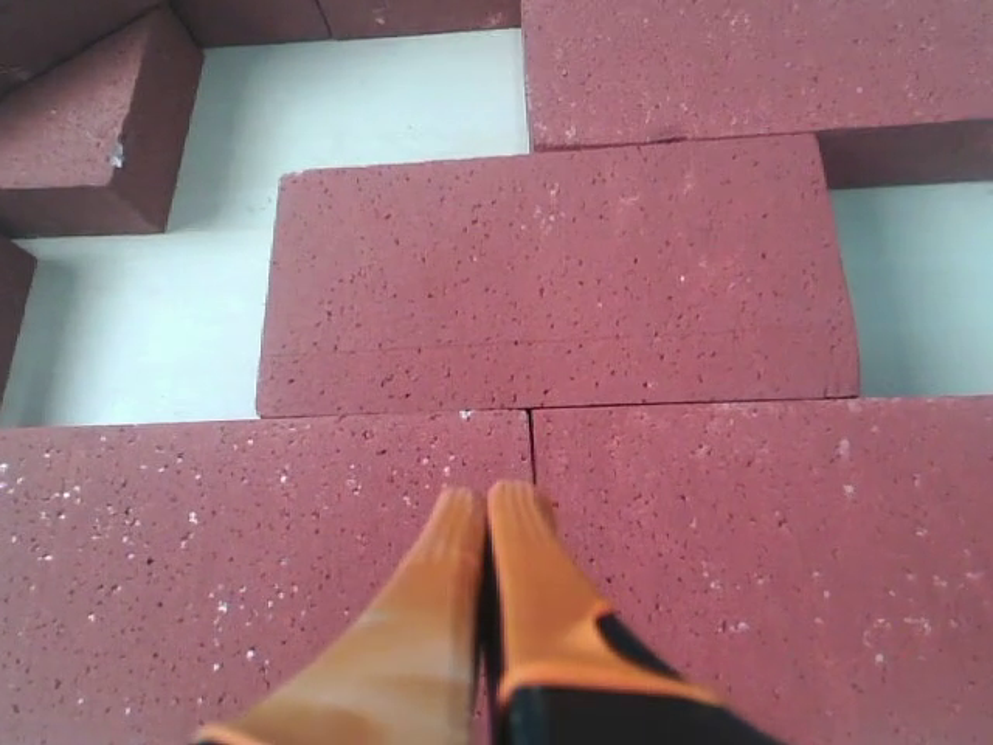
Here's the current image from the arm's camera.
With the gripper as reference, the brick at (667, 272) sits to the right.
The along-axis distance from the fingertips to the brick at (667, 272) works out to 8 in.
